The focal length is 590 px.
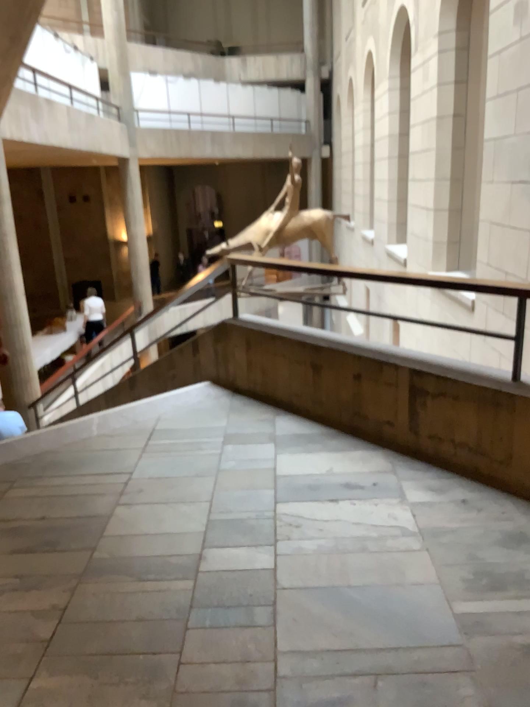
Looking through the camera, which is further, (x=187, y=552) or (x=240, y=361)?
(x=240, y=361)

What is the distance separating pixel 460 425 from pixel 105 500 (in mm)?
1760

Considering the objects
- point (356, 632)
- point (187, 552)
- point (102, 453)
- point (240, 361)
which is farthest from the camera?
point (240, 361)

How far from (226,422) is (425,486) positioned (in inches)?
54.9

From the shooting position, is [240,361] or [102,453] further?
[240,361]

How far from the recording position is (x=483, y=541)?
7.77ft

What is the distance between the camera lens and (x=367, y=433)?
11.0 ft

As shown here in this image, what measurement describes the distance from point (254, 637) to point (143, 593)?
0.49m

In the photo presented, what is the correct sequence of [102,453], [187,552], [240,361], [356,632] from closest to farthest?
1. [356,632]
2. [187,552]
3. [102,453]
4. [240,361]

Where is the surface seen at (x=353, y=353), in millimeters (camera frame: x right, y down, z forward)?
(501, 44, 3328)

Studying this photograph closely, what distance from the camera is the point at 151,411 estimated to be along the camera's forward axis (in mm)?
4059

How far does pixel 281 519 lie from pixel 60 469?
1344 millimetres

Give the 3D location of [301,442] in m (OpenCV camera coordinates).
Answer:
(0.21, 0.55, 3.41)

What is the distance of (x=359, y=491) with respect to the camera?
9.23 ft

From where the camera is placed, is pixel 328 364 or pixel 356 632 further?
pixel 328 364

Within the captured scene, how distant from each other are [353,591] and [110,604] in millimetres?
883

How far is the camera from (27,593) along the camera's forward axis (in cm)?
225

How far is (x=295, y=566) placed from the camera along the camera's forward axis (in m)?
2.31

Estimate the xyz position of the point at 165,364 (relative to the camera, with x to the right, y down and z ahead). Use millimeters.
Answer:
(-808, 155, 4891)

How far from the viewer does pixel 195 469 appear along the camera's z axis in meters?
3.15

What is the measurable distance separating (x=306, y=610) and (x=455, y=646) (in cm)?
50

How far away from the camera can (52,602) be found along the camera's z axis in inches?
86.3

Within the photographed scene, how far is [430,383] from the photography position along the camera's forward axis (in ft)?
9.71
